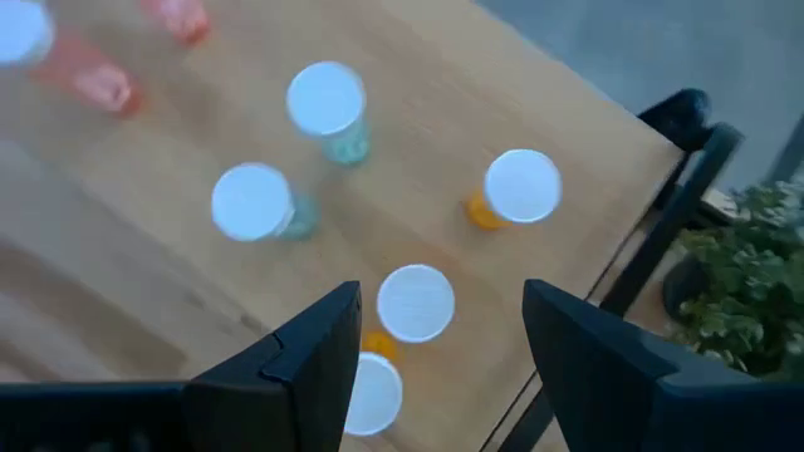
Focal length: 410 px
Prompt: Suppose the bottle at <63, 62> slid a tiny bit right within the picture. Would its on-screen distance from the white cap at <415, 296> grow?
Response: no

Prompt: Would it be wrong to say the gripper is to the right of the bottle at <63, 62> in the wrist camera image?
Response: no

